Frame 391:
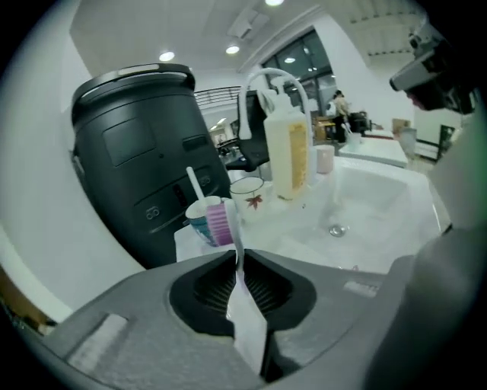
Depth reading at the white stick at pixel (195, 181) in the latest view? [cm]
About 24.9cm.
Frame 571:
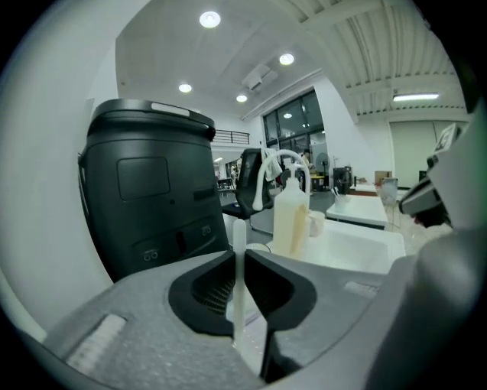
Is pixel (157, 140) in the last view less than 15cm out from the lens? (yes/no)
no
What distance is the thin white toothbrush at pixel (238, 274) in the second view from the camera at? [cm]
It's roughly 9.9cm from the lens.
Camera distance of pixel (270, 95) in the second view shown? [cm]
Maybe 452.9cm.
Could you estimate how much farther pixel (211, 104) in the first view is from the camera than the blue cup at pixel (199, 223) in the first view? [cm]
My estimate is 454.0cm.
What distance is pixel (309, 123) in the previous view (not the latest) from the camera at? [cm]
28.6cm.
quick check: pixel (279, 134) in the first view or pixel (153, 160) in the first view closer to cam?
Pixel (279, 134) in the first view is nearer the lens.
